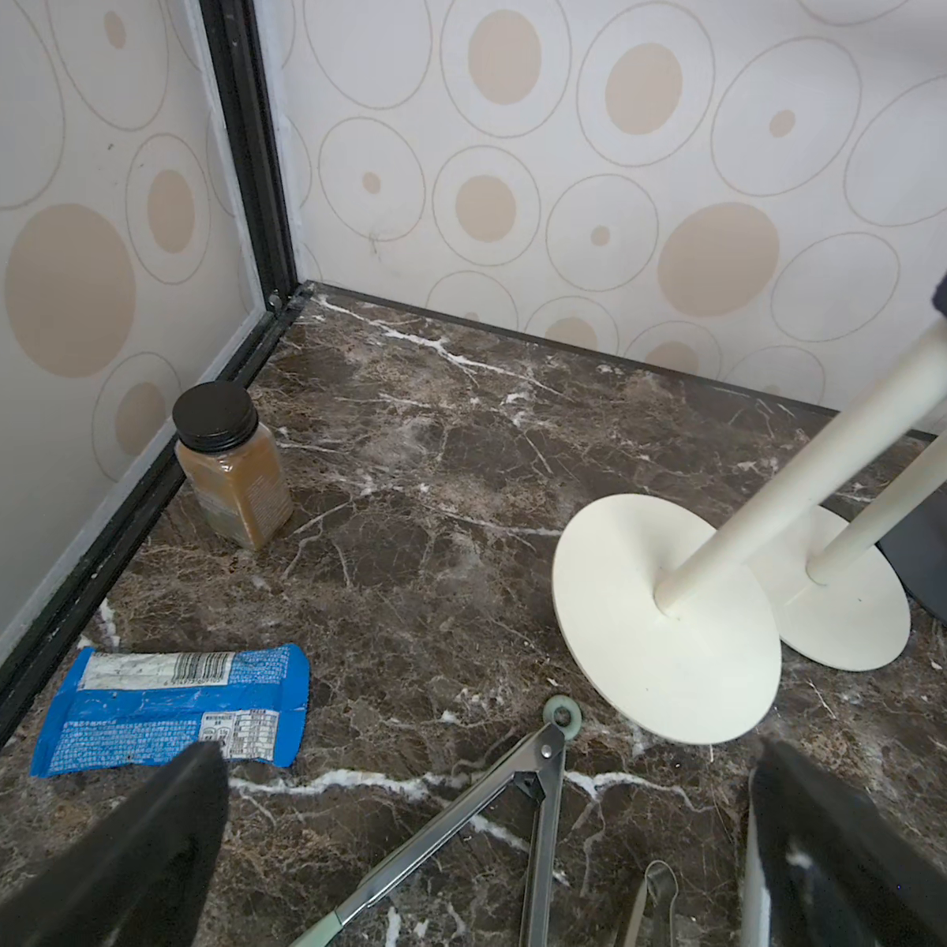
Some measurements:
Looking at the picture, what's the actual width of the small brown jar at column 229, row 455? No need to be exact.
2 inches
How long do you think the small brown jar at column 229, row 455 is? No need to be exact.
4 inches
